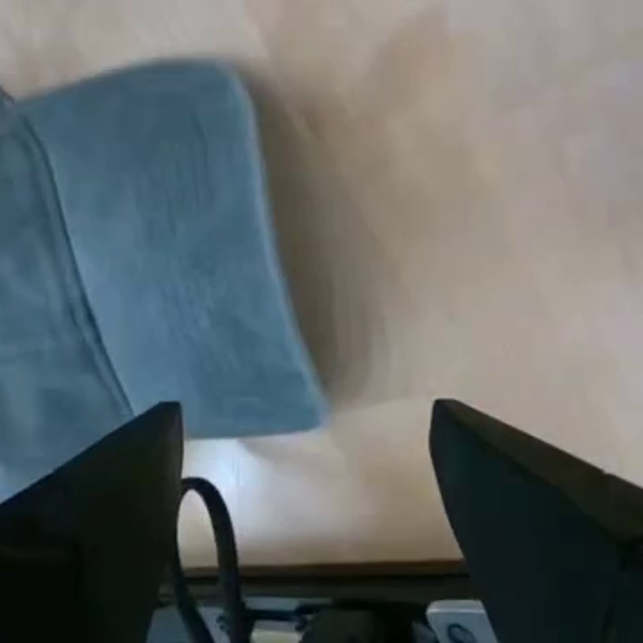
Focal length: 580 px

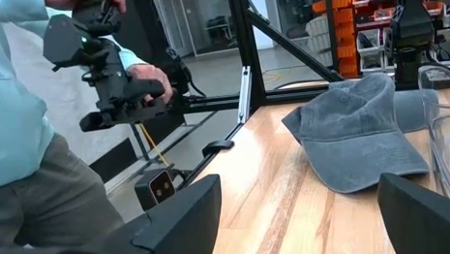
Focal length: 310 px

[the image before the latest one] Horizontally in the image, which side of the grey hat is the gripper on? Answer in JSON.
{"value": "right"}

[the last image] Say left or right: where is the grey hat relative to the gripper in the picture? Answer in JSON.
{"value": "right"}

